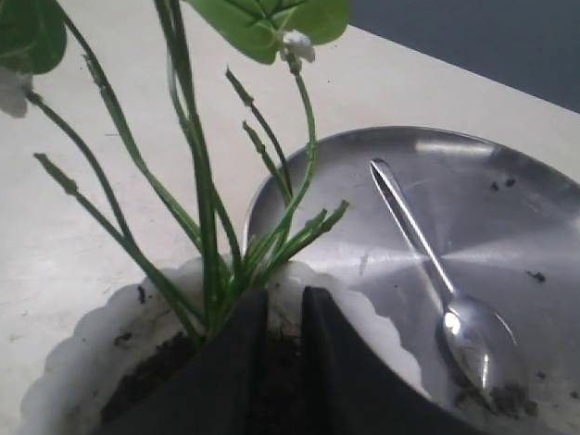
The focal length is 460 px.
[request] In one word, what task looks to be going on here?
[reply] Gardening
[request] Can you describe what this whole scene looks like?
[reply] A plant with green stems and leaves stands in a white, scalloped-edged container with dark material inside, on a pale surface. Beside it is a round, shiny metal dish with a spoon lying in it. Dark, blurry gripper fingers reach in from the bottom of the view.
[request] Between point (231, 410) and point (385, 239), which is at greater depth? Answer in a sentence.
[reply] Point (385, 239) sits farther back.
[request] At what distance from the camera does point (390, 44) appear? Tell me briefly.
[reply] 53.1cm from the camera.
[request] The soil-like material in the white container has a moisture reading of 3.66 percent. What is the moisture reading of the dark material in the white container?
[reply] 3.66 percent
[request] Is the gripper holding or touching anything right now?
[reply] Nothing that can be clearly seen
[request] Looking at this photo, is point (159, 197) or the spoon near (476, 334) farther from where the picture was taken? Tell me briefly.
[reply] Point (159, 197).
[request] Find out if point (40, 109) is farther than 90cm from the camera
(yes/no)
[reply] no
